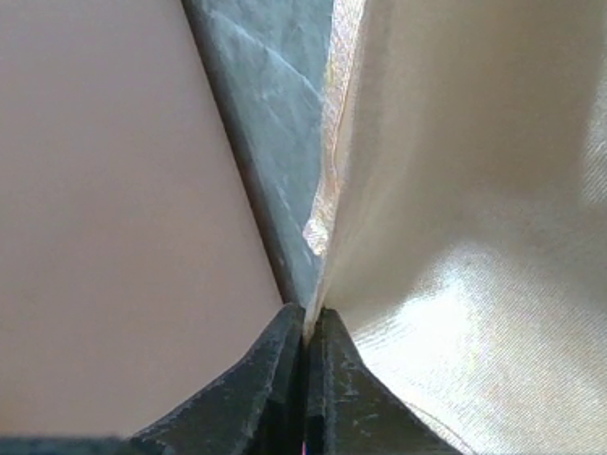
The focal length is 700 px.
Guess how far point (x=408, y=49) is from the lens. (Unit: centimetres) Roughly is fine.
about 14 centimetres

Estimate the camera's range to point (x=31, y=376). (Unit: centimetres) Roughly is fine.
about 17 centimetres

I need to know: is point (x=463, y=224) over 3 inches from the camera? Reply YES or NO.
YES

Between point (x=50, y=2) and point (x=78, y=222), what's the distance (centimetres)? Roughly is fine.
about 5 centimetres

